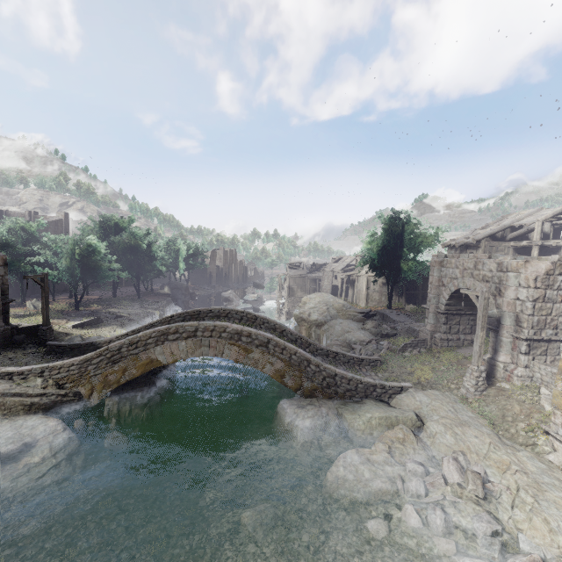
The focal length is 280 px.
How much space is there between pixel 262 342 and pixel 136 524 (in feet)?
24.8

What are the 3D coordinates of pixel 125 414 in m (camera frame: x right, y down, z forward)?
(-7.51, 6.45, 13.53)

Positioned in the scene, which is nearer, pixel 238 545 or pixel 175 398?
pixel 238 545

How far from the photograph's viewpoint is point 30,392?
12.1 m

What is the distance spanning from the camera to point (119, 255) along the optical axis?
39.8 m

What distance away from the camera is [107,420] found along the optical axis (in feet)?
43.3

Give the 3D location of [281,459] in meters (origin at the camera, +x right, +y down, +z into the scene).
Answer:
(0.02, 7.15, 11.25)

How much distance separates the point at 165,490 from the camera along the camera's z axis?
9.85m

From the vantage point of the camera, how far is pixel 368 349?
21219 millimetres

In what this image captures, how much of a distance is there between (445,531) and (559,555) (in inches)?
95.4

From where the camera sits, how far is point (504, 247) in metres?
24.7

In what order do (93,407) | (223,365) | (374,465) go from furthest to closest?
(223,365)
(93,407)
(374,465)

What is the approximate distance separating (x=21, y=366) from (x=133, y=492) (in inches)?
396

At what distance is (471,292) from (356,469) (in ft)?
31.7

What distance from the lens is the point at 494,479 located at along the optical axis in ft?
30.1

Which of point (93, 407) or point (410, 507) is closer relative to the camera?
point (410, 507)

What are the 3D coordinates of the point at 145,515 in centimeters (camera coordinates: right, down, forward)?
(-430, 741, 890)

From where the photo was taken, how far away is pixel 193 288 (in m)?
69.9

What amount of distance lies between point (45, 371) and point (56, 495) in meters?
5.90

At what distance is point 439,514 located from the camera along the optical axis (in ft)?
25.7

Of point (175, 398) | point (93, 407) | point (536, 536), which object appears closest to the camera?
point (536, 536)

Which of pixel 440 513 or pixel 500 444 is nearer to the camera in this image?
pixel 440 513

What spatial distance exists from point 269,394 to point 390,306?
85.4ft
